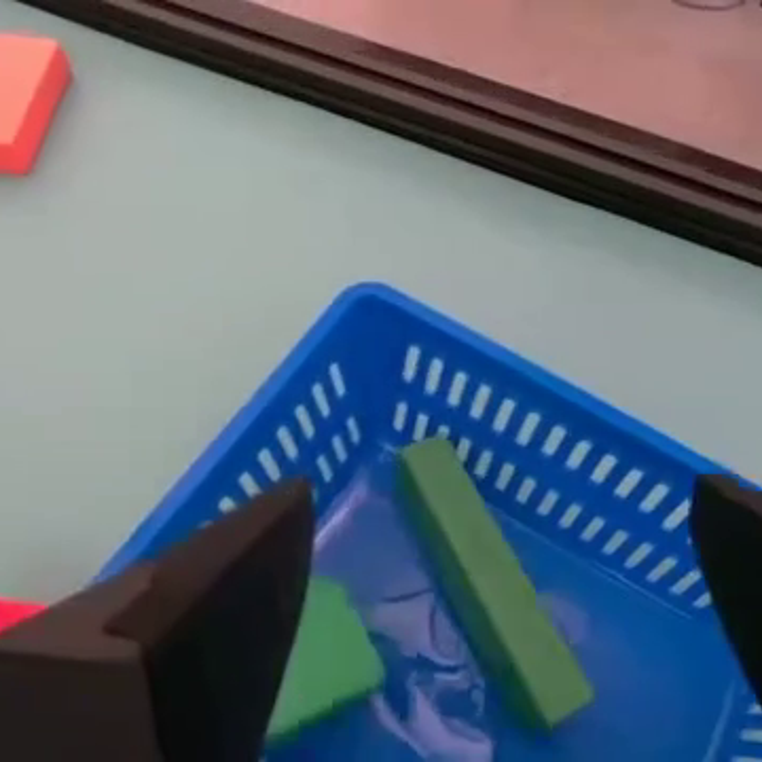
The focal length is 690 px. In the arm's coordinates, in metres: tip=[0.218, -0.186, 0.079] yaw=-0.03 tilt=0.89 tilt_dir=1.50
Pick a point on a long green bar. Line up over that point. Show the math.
Long green bar: at (490, 583)
Where the gripper would land: (467, 598)
Error right in the picture ≈ 0.005 m
Error up in the picture ≈ 0.003 m
Picture right, in the arm's axes = (cos(yaw), sin(yaw)) = (cos(-0.03), sin(-0.03)) = (1.000, -0.030)
Picture up, in the arm's axes = (-sin(yaw), cos(yaw)) = (0.030, 1.000)
Move = error right · picture right + error up · picture up = 0.005 · (1.000, -0.030) + 0.003 · (0.030, 1.000) = (0.005, 0.003) m
New position = tip + move = (0.218, -0.186) + (0.005, 0.003) = (0.223, -0.183) m
Length of the move = √(0.005² + 0.003²) = 0.006 m
Lined up before moving (within 0.02 m)? 0.006 < 0.02, so yes
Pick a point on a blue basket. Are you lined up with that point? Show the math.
Blue basket: at (604, 498)
Where the gripper would land: (467, 598)
Error right in the picture ≈ 0.034 m
Error up in the picture ≈ 0.024 m
Picture right, in the arm's axes = (cos(yaw), sin(yaw)) = (cos(-0.03), sin(-0.03)) = (1.000, -0.030)
Picture up, in the arm's axes = (-sin(yaw), cos(yaw)) = (0.030, 1.000)
Move = error right · picture right + error up · picture up = 0.034 · (1.000, -0.030) + 0.024 · (0.030, 1.000) = (0.035, 0.023) m
New position = tip + move = (0.218, -0.186) + (0.035, 0.023) = (0.253, -0.163) m
Length of the move = √(0.035² + 0.023²) = 0.042 m
Lined up (within 0.02 m)? 0.042 ≥ 0.02, so no
